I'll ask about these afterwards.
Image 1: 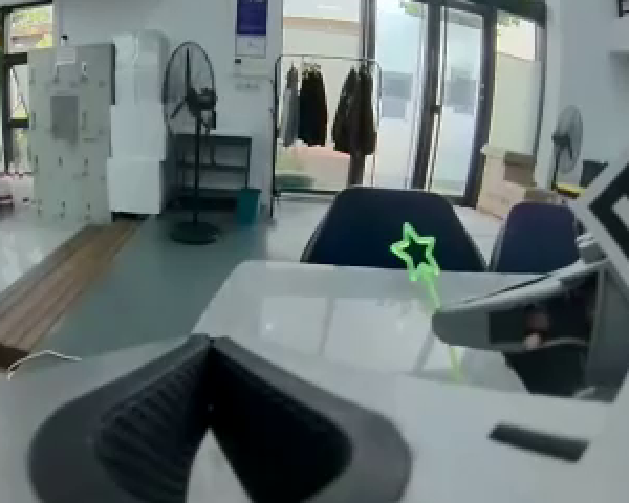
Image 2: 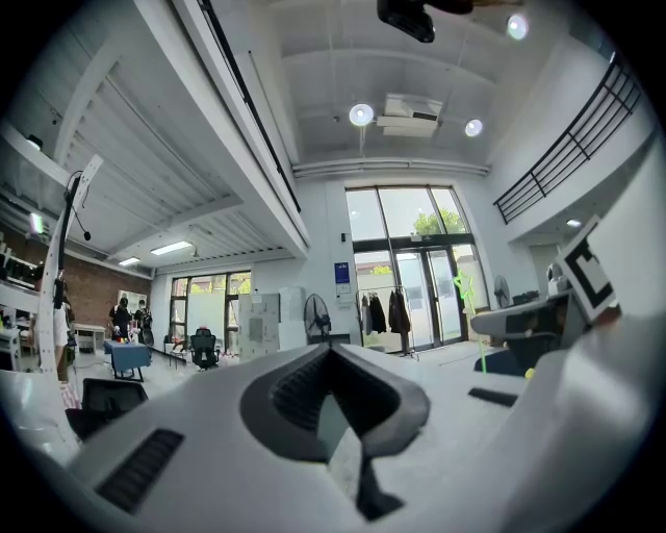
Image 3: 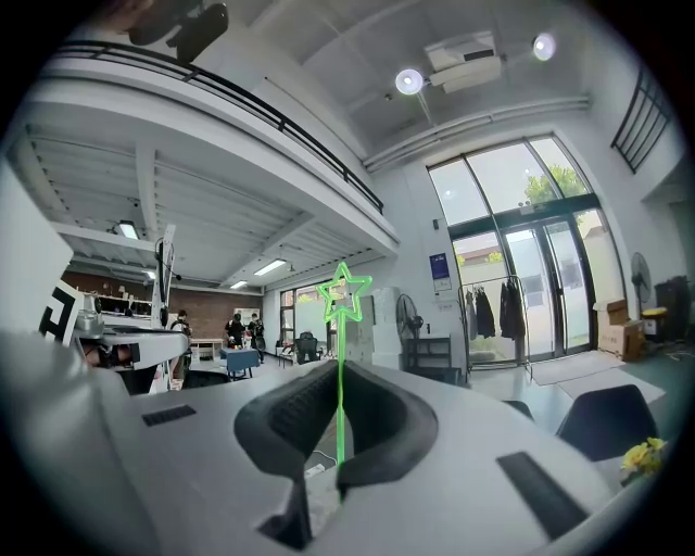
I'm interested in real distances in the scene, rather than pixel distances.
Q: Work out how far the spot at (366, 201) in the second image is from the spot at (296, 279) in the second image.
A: 2.85 m
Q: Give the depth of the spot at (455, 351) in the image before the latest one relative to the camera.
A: 2.53 m
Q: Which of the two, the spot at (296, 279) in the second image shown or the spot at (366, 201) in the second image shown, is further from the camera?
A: the spot at (366, 201) in the second image shown
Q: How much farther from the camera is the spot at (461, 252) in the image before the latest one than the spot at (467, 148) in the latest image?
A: 0.99 m
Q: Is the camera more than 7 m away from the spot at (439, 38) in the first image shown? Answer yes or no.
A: no
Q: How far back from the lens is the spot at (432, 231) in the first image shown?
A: 0.79 m
